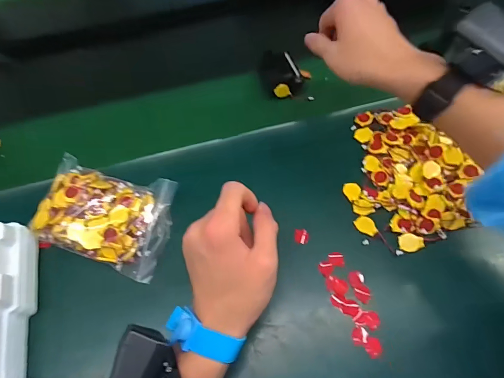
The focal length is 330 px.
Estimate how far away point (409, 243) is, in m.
0.36
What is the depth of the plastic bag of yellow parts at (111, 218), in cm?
37.7
